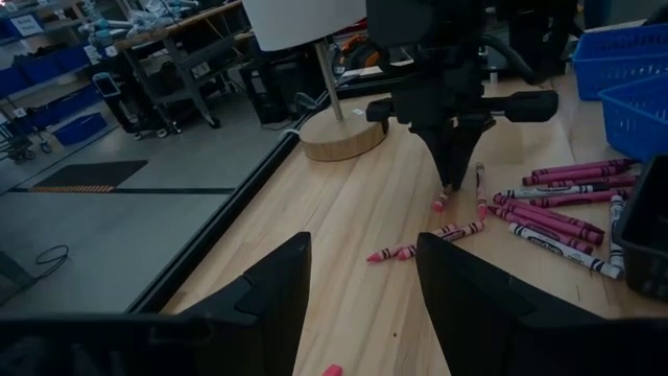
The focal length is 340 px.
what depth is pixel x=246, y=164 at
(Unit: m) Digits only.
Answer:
2.604
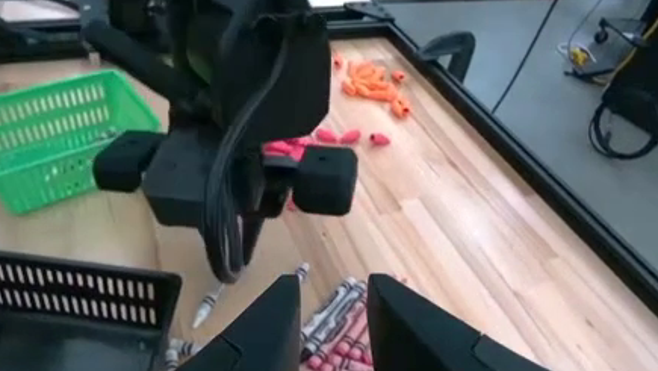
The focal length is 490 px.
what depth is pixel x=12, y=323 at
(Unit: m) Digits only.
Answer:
0.325
